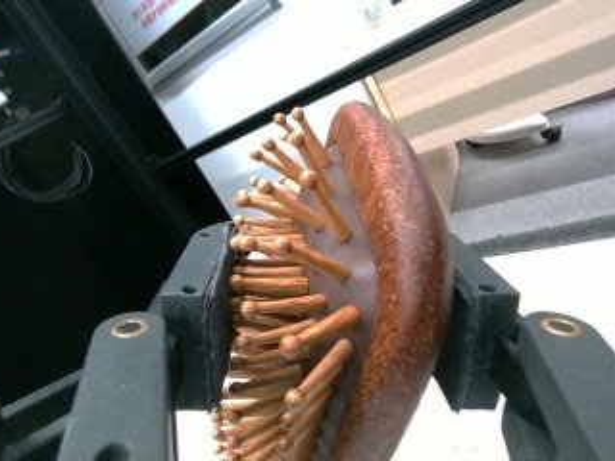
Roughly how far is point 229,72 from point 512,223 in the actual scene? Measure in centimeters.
102.3 centimeters
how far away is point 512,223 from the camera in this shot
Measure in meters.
1.341 meters
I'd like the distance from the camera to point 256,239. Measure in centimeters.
10.2 centimeters
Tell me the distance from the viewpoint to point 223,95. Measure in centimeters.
140.6 centimeters
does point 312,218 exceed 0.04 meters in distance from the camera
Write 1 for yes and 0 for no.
1
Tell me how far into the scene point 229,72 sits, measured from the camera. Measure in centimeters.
134.9 centimeters
